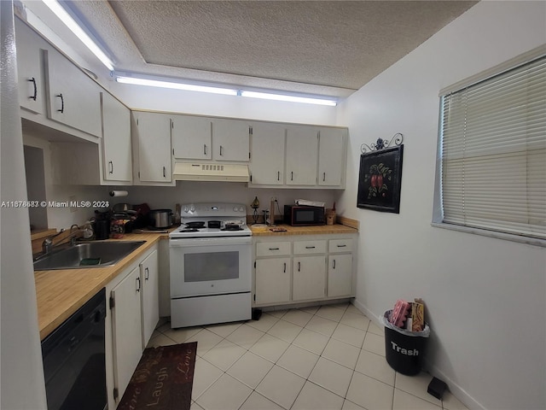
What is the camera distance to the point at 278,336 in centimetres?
213

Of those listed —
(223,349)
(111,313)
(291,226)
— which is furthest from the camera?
(291,226)

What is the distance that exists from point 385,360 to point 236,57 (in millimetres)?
3009

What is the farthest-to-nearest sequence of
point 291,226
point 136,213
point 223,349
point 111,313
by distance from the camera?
point 291,226 > point 136,213 > point 223,349 > point 111,313

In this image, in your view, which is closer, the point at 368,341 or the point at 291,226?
the point at 368,341

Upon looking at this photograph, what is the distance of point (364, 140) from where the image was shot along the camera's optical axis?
100 inches

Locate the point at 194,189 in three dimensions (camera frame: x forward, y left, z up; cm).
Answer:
(284, 103, 21)

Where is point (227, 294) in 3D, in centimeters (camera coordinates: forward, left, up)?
(227, 48, -93)

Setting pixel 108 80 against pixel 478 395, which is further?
pixel 108 80

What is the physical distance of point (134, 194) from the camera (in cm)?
271

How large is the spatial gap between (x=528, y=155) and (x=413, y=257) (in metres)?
1.03

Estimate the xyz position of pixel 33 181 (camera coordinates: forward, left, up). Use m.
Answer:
(1.65, 1.82, 0.18)

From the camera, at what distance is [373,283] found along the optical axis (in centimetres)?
240

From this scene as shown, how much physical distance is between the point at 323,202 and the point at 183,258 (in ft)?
6.47

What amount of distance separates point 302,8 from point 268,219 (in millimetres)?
2159

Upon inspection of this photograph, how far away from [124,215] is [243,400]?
192cm

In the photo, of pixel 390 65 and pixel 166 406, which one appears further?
pixel 390 65

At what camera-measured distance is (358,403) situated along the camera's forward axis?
1.46m

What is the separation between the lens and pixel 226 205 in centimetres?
279

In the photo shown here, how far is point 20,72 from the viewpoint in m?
1.01

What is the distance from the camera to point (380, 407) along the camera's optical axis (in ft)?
4.70

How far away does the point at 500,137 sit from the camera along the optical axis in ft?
4.24

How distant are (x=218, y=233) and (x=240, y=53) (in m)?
1.73
